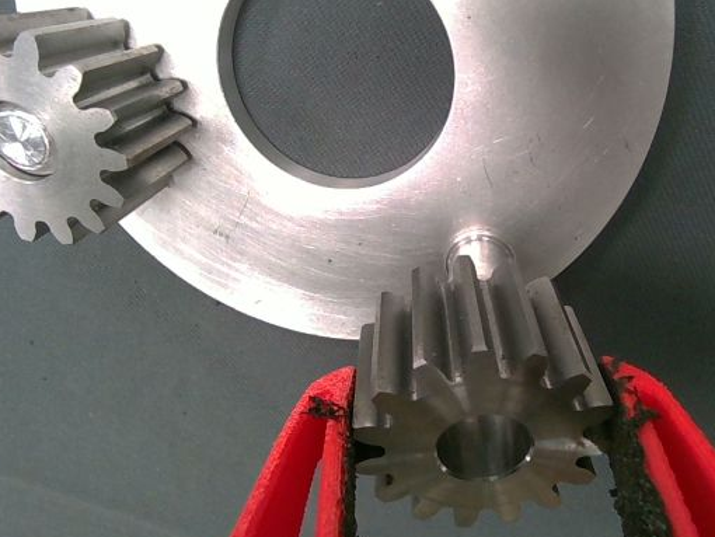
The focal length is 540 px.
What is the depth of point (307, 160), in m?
0.128
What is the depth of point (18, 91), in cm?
9.2
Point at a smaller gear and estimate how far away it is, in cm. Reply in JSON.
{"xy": [79, 128], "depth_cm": 9.4}
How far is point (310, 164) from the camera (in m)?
0.129
